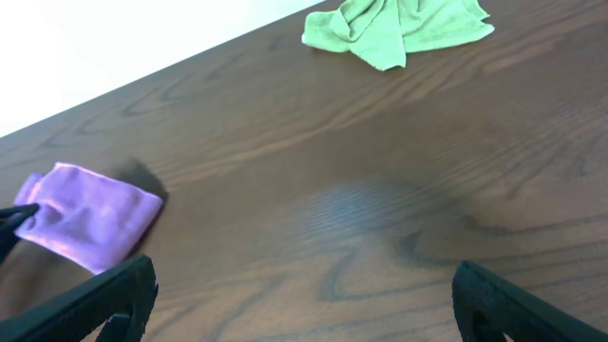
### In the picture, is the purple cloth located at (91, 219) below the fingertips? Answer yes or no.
No.

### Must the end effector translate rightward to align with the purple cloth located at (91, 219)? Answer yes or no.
no

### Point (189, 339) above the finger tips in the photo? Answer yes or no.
No.

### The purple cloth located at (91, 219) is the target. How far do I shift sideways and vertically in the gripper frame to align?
It's 28.7 centimetres left and 16.4 centimetres down.

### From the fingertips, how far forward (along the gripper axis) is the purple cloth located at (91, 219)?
27.6 centimetres along the approach axis.

